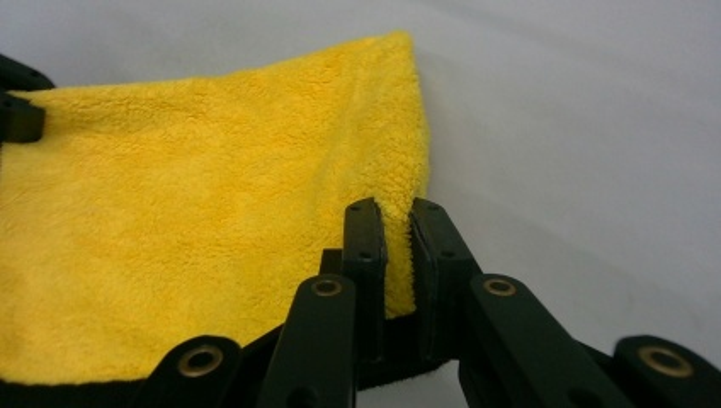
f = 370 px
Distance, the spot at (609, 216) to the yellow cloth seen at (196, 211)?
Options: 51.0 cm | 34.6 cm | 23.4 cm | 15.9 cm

15.9 cm

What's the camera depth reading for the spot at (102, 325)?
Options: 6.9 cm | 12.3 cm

12.3 cm

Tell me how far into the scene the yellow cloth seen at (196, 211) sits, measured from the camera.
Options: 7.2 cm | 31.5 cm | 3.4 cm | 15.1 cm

15.1 cm

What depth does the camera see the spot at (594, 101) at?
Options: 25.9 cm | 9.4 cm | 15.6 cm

15.6 cm

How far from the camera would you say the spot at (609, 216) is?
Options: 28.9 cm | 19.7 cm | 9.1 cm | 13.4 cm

13.4 cm

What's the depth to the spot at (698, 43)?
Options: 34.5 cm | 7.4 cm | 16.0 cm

16.0 cm

